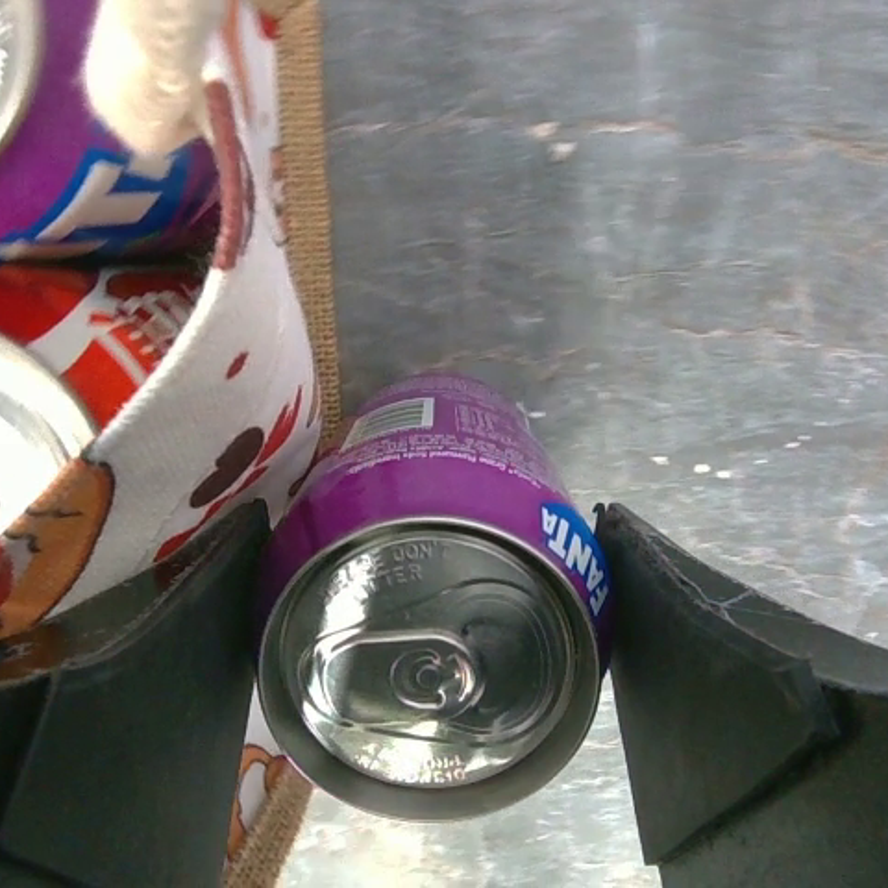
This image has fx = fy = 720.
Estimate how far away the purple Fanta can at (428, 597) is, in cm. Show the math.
True size ~ 5.8 cm
Endpoints: (261, 591), (612, 604)
Size in the image = sqrt((612 - 261)**2 + (604 - 591)**2) = 351 px
Distance = focal length * true size / size in the image = 720 * 5.8 / 351 = 11.9 cm
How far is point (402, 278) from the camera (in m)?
0.21
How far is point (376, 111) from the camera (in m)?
0.20
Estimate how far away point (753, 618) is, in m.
0.09
